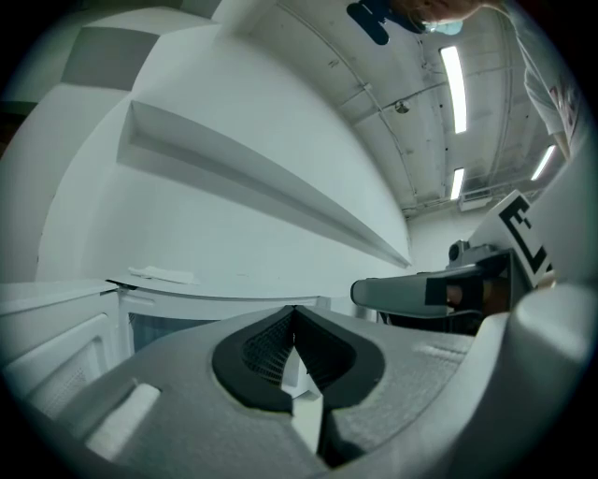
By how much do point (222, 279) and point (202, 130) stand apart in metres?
0.537

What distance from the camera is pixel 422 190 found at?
111.34 inches

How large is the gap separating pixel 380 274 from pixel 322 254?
129.2 cm

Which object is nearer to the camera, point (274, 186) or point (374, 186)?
point (274, 186)

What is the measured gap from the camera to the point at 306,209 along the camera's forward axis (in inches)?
34.02

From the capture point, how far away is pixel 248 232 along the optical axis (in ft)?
1.896

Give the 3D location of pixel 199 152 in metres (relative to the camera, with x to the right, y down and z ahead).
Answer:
(-0.397, -0.348, 0.454)

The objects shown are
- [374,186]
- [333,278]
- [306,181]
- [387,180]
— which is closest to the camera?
[306,181]

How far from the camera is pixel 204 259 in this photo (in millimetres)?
442

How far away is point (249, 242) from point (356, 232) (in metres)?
1.041

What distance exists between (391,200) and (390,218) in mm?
838

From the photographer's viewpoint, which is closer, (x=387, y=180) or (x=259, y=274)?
(x=259, y=274)

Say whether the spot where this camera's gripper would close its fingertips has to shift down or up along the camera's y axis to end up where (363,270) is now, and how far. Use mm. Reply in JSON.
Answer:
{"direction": "down", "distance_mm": 280}

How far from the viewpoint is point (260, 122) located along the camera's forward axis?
51.1 centimetres

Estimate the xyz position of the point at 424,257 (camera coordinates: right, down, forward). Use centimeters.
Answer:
(373.1, 59.5, 326.9)

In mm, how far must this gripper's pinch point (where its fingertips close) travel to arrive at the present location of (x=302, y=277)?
653

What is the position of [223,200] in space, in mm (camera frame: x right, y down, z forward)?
(-297, -149, 525)

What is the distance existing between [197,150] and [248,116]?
0.252m

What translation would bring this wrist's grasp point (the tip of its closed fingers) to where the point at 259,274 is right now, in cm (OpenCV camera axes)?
(-16.9, 10.6, 46.9)

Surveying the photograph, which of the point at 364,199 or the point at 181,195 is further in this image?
the point at 364,199

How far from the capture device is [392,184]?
2.713m

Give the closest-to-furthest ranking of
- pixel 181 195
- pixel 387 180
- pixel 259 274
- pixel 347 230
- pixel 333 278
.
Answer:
pixel 181 195 → pixel 259 274 → pixel 333 278 → pixel 347 230 → pixel 387 180

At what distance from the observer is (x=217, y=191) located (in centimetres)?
51.0

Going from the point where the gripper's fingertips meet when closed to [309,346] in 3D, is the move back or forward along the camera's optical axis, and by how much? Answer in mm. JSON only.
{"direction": "back", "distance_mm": 27}

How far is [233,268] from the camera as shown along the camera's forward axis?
50.9 cm

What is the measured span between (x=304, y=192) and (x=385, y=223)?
1415 mm

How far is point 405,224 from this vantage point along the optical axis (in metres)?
3.595
